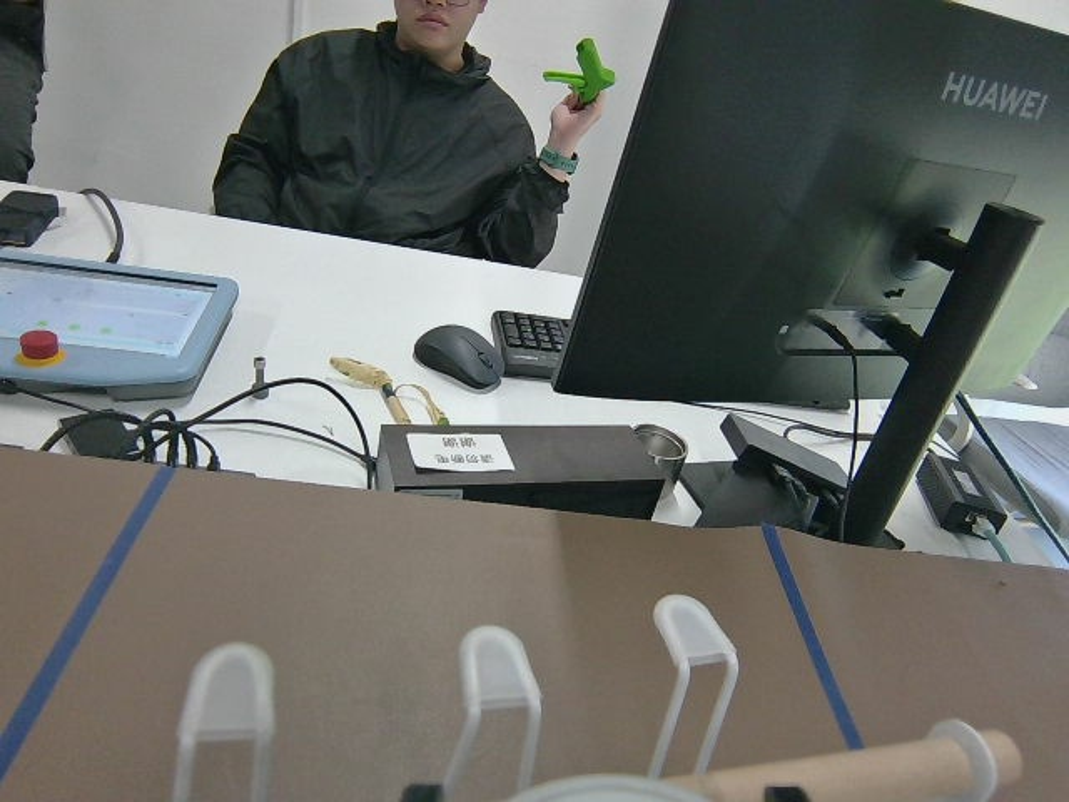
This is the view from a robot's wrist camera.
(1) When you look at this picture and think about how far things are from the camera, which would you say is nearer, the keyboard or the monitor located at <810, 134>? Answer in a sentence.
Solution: Measured from the camera, the closer of the keyboard and the monitor located at <810, 134> is the monitor.
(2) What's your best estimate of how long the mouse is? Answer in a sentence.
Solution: The longest side of the mouse is approximately 9.9 cm.
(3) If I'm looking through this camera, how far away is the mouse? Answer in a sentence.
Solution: The mouse appears at a camera distance of 84.0 cm.
